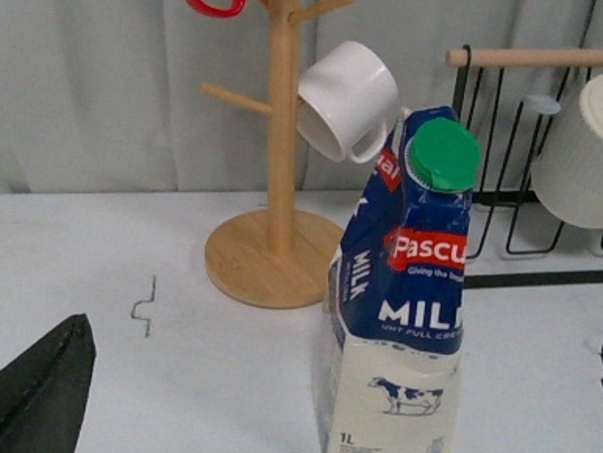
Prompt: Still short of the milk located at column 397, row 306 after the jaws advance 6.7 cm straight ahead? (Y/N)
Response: Y

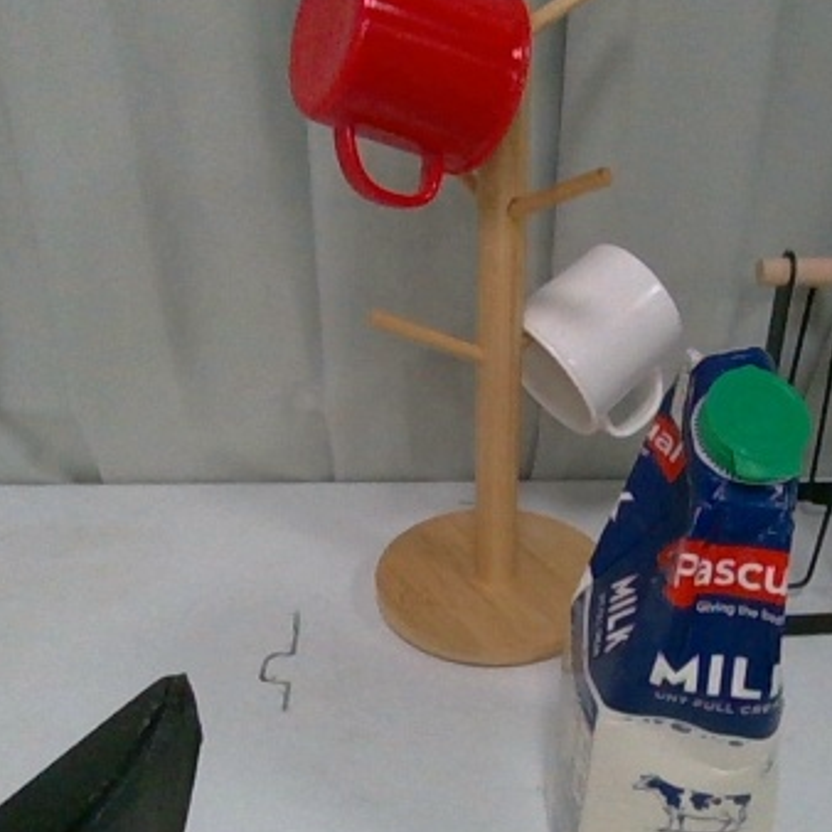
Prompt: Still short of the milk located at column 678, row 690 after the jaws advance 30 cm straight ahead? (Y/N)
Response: N

